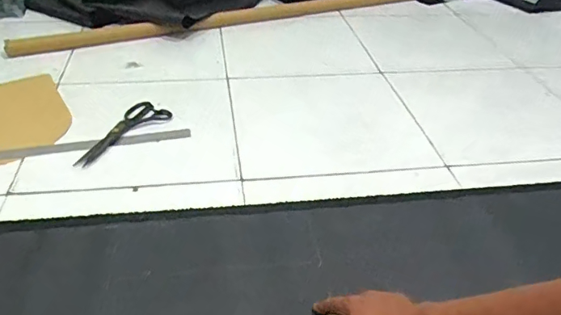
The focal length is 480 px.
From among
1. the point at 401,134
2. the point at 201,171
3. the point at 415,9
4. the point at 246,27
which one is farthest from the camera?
the point at 415,9

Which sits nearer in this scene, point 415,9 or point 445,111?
point 445,111

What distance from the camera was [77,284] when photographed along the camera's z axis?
2.170 ft

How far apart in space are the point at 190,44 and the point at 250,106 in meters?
0.268

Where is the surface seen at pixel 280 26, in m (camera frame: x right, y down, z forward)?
(-0.001, -0.394, 1.434)

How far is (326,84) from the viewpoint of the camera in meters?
1.152

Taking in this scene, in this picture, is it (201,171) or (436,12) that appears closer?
(201,171)

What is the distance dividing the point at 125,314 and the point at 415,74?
3.033 ft

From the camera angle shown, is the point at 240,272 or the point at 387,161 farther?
the point at 387,161

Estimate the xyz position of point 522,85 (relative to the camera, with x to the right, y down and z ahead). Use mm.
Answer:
(627, -187, 1237)

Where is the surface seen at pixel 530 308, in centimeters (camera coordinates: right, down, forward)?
(21.8, 13.2, 41.6)

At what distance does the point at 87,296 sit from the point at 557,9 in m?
1.785

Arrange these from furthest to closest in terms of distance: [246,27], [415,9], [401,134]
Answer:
[415,9], [246,27], [401,134]

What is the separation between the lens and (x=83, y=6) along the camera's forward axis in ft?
4.443

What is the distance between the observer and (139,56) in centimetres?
123.0

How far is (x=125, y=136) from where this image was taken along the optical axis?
3.078 feet

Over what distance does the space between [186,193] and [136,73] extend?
43.5 cm

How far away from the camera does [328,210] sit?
775 millimetres

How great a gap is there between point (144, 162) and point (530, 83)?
3.257 ft

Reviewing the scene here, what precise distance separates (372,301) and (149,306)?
29.7cm

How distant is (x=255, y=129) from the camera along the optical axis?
47.93 inches

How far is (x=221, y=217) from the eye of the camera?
2.499 feet

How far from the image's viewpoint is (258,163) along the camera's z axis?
1.246 m
